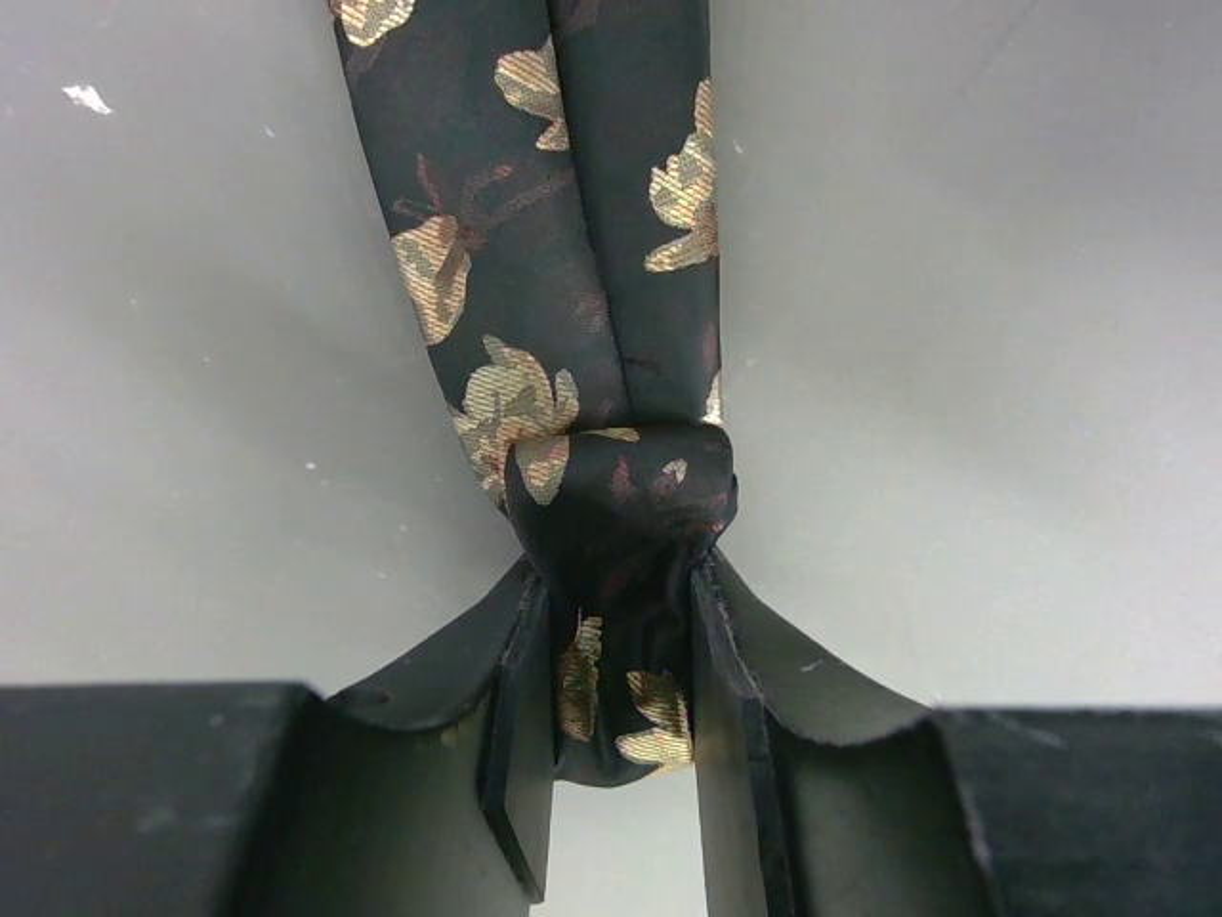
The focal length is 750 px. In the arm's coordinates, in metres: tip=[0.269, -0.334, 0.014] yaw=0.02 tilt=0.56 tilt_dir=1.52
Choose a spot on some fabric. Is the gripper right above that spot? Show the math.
Fabric: at (537, 132)
Spot straight below the gripper: (625, 555)
Gap right in the picture: about -0.012 m
Gap up in the picture: about 0.076 m
Picture right, in the arm's axes = (cos(yaw), sin(yaw)) = (cos(0.02), sin(0.02)) = (1.000, 0.020)
Picture up, in the arm's axes = (-sin(yaw), cos(yaw)) = (-0.020, 1.000)
Move = gap right * picture right + gap up * picture up = -0.012 * (1.000, 0.020) + 0.076 * (-0.020, 1.000) = (-0.014, 0.076) m
Target = tip + move = (0.269, -0.334) + (-0.014, 0.076) = (0.255, -0.258) m
Length of the move = sqrt((-0.014)^2 + 0.076^2) = 0.077 m
Lined up (within 0.02 m)? 0.077 >= 0.02, so no
